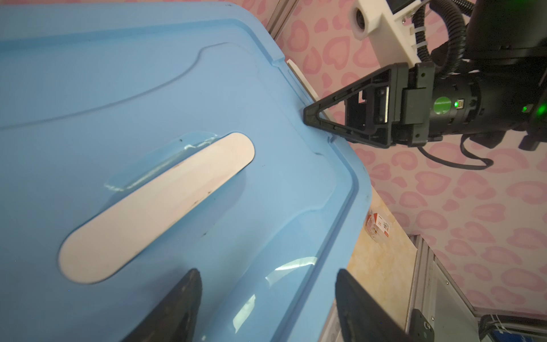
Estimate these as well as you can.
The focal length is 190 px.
Of the white handle at pixel (157, 207) and the small carton at pixel (377, 225), the shallower in depth is the white handle.
Measured across, the white handle at pixel (157, 207) comes to 2.5 cm.
